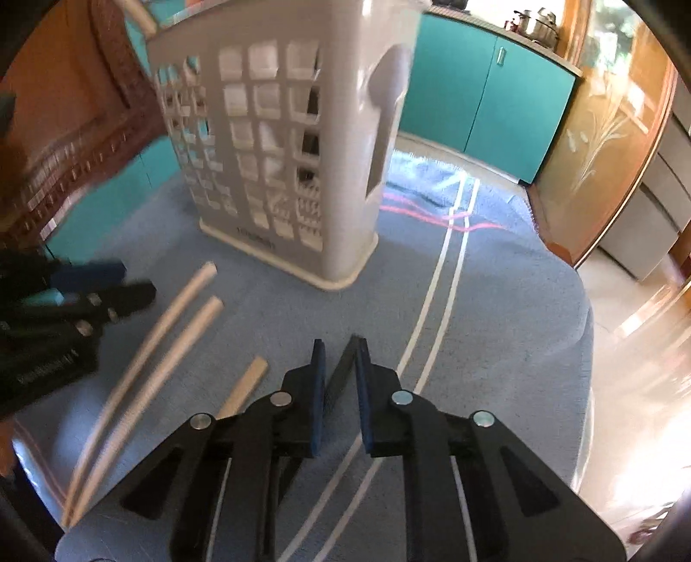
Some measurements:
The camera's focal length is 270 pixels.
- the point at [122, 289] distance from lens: 9.1 cm
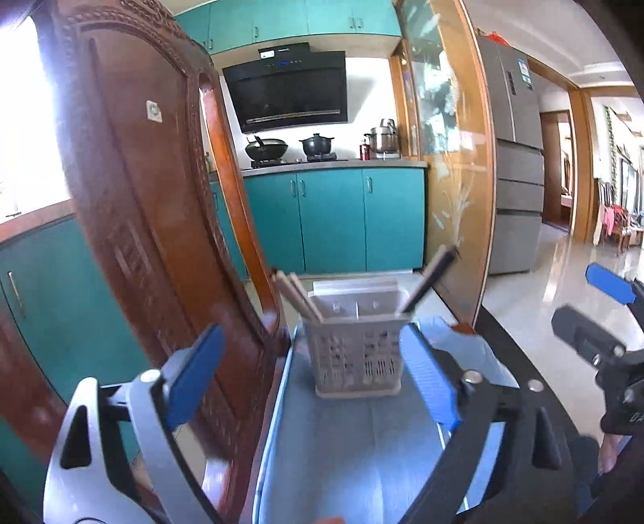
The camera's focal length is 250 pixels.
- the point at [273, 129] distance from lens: 175.8 cm
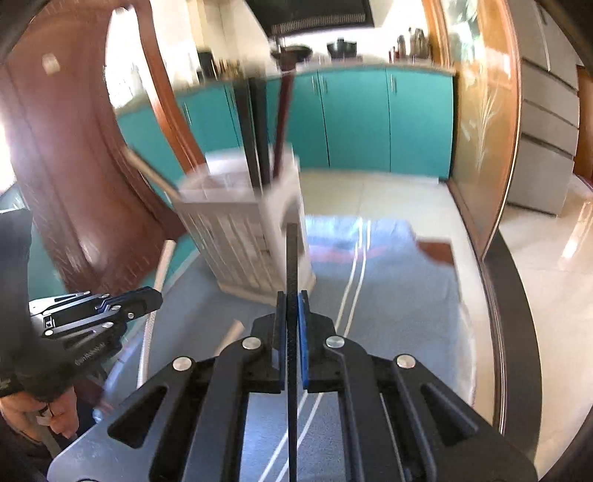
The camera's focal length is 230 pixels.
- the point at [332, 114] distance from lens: 123.7 cm
